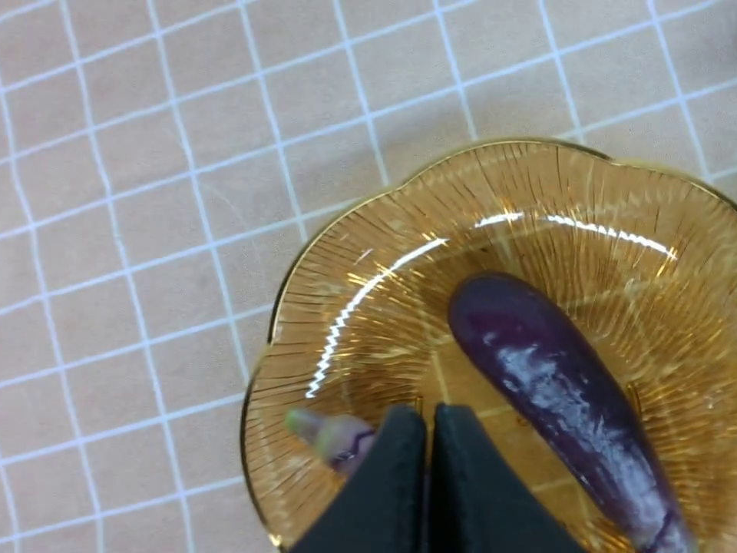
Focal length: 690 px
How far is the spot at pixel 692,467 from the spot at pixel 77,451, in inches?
11.7 inches
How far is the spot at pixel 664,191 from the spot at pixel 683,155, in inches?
1.7 inches
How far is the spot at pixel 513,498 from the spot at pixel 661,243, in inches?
9.6 inches
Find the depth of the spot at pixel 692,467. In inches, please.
11.8 inches
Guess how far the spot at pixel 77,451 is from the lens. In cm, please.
36.1 centimetres
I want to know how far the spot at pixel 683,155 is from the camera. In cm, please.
31.4 centimetres
